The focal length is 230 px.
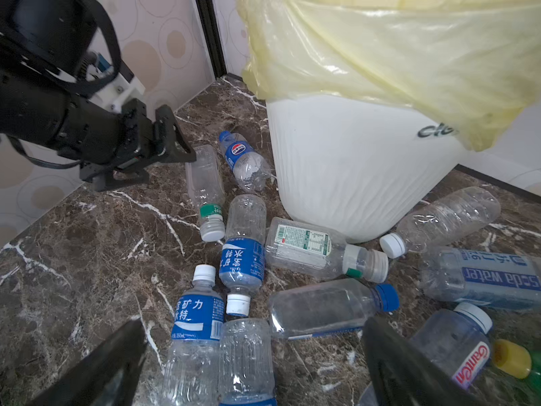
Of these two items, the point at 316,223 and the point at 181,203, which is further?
the point at 181,203

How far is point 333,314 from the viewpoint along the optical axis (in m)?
0.28

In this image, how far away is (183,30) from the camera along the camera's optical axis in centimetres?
56.0

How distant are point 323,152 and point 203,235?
0.23 meters

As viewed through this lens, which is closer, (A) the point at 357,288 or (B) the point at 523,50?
(B) the point at 523,50

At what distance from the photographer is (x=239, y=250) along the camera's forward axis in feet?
1.01

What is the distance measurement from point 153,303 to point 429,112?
39.2cm

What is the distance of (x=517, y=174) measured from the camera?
42.4cm

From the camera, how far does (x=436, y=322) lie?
0.912 feet

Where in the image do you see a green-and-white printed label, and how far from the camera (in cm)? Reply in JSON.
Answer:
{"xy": [306, 246], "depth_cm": 30.9}

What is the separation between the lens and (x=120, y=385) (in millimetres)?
77

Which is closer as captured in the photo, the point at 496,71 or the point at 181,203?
the point at 496,71

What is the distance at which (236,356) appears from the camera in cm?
25.2

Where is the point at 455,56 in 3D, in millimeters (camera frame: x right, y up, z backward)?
(96, 72, -126)

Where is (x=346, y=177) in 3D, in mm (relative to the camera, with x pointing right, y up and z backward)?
(75, 24, -234)

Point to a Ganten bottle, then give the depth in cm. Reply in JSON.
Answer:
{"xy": [456, 347], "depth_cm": 25.6}

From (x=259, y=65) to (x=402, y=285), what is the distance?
1.078 ft

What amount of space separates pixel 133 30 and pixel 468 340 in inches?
29.01

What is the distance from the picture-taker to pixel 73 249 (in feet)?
1.28

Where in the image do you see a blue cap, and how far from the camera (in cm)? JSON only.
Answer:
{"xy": [387, 297], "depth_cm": 29.3}
